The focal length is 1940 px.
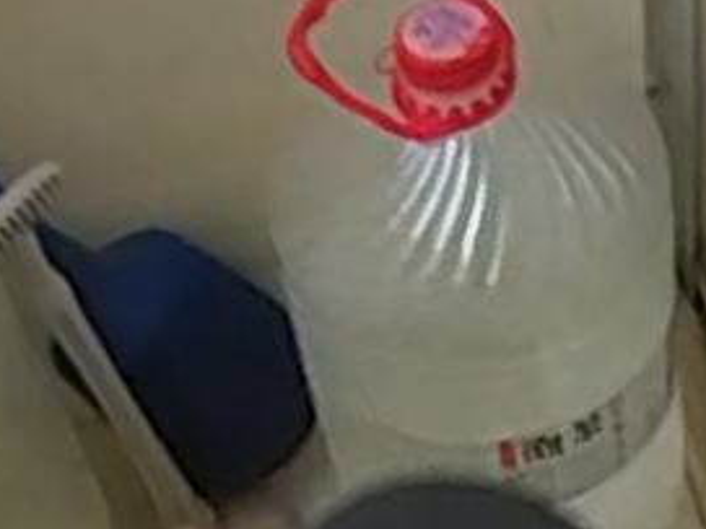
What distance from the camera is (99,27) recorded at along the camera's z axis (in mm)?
1195

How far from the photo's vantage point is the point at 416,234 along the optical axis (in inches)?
43.18

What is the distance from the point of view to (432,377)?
3.644ft

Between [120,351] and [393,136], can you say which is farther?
[120,351]

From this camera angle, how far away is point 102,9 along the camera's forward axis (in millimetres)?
1188

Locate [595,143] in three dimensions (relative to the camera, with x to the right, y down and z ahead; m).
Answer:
(0.142, -0.071, 1.134)

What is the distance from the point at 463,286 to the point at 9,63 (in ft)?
1.055

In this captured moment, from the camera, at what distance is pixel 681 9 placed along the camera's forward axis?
122.6cm

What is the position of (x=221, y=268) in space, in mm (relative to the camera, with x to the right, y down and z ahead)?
(-87, 2, 1323)

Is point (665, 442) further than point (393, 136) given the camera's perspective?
Yes

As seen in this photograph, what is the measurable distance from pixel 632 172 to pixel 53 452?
1.487 ft

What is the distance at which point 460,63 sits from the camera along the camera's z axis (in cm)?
107.8

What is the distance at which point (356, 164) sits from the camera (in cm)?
108.5

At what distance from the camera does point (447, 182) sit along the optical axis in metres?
1.098

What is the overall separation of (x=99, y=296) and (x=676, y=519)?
0.421 metres

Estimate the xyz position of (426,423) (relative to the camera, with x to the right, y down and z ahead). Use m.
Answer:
(0.043, 0.092, 1.131)

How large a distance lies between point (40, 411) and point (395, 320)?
338 millimetres

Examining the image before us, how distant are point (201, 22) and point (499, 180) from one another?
0.225m

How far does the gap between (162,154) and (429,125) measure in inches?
9.60

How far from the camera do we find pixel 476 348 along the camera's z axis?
1.112 metres
